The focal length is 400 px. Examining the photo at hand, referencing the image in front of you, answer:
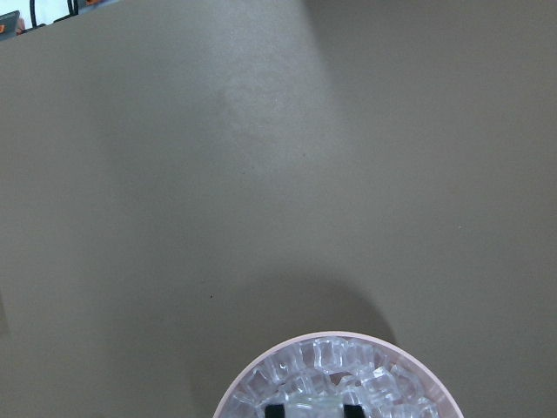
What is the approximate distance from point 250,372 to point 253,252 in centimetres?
13.0

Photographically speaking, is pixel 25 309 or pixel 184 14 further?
pixel 184 14

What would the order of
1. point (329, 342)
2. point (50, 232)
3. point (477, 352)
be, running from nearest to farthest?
point (329, 342) < point (477, 352) < point (50, 232)

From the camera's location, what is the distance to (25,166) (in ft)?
1.42

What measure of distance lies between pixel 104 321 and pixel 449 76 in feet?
1.44

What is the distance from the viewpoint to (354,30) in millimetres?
437

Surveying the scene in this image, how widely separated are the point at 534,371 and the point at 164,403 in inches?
14.18

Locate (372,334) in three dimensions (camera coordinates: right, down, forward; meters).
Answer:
(0.092, 0.125, 0.396)

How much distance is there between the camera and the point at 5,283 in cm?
41.6

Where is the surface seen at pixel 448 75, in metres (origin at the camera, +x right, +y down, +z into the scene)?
(0.179, -0.140, 0.427)

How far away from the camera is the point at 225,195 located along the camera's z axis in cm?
42.0

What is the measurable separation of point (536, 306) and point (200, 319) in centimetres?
33.2

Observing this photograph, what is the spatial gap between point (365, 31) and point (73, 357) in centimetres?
45.6

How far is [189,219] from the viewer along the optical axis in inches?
16.44

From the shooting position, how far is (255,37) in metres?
0.44

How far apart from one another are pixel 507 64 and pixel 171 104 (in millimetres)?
362

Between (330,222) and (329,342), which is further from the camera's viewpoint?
(330,222)

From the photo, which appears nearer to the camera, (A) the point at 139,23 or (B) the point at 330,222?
(B) the point at 330,222

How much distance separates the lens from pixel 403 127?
1.383 feet

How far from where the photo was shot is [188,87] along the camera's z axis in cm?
43.6

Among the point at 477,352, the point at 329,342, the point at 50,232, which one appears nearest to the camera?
the point at 329,342

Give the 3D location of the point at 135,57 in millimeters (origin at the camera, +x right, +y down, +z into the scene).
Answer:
(-159, -165, 443)

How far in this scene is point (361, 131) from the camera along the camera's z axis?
42.2 centimetres
